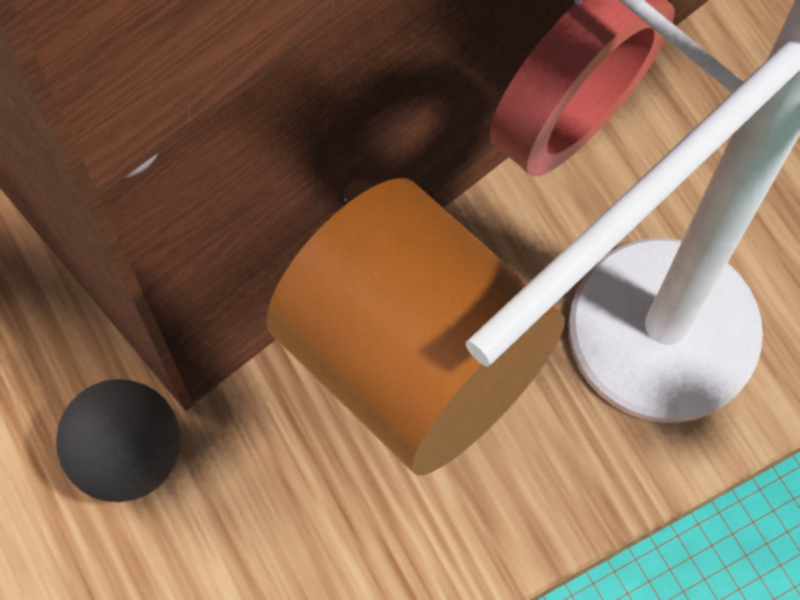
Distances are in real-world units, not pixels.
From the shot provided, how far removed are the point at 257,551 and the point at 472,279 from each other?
13.22 inches

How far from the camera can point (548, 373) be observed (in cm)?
83.6

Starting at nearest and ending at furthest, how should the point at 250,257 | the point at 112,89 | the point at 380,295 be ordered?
the point at 380,295 → the point at 112,89 → the point at 250,257

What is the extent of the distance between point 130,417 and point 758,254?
1.247 feet

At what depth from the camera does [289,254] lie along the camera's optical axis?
855 mm

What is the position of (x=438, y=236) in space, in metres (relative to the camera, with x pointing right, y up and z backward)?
(0.014, 0.023, -0.525)

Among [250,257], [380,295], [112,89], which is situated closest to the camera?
[380,295]

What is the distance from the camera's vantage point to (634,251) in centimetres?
84.8

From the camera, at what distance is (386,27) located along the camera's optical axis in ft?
2.987

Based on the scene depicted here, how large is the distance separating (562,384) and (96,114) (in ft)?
1.179

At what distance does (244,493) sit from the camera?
81.0 centimetres

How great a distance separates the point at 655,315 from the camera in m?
0.804

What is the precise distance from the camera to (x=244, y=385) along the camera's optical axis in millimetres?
833

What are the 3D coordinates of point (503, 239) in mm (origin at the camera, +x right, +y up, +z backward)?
(62, 36, -866)

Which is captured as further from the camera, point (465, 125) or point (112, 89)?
point (465, 125)

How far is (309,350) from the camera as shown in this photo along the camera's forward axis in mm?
531

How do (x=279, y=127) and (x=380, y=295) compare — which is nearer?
(x=380, y=295)

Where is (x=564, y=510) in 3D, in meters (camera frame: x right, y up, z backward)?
(0.092, -0.117, -0.807)

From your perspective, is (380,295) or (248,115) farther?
(248,115)

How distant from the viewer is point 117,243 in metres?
0.606

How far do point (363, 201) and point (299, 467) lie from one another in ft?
1.050

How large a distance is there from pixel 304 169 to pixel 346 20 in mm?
107

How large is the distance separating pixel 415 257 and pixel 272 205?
363mm
